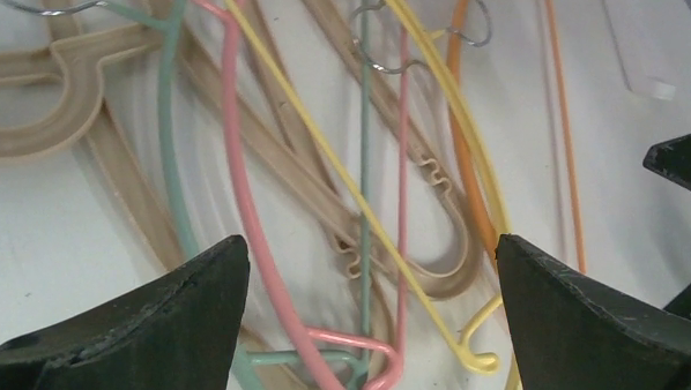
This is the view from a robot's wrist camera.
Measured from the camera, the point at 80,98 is 237 mm away.
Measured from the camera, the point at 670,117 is 472 mm away.
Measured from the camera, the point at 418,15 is 367 mm away.
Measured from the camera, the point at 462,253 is 310 mm away.
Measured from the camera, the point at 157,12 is 273 mm away.
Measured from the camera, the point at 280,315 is 226 mm away.
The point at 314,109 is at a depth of 302 mm.
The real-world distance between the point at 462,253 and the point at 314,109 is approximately 129 mm.
